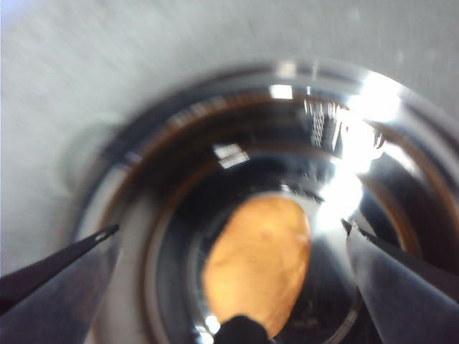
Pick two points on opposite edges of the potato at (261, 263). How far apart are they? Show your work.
Real size ≈ 5.6 cm
Endpoints: (212, 248), (304, 276)
Apparent size = √((304 - 212)² + (276 - 248)²) = 96 px
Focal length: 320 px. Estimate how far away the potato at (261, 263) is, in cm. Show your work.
Depth = focal length · real size / apparent size = 320 · 5.6 / 96 = 18.7 cm
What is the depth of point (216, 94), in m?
0.205
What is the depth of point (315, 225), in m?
0.241
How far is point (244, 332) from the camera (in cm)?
11.7
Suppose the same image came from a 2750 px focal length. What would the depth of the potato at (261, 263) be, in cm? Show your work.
Depth = focal length · real size / apparent size = 2750 · 5.6 / 96 = 160.4 cm
